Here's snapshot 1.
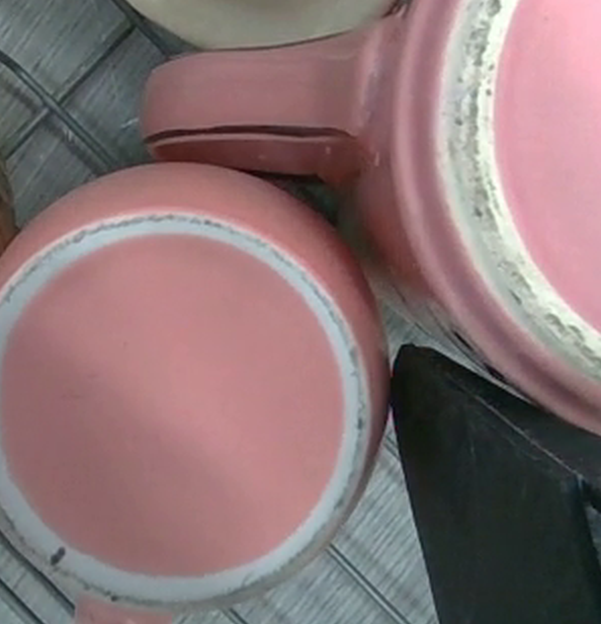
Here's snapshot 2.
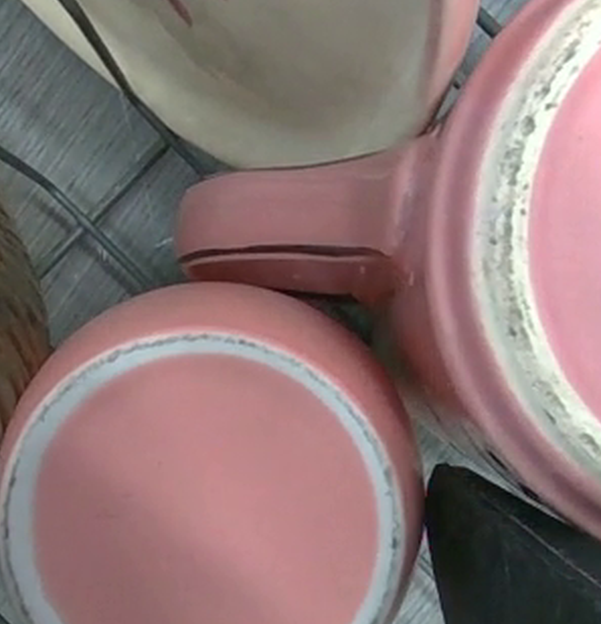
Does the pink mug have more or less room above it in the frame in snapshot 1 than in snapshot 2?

Less

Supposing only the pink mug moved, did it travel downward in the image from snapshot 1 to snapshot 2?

Yes

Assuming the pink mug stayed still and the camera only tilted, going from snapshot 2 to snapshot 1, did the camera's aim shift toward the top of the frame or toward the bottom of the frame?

Toward the bottom of the frame

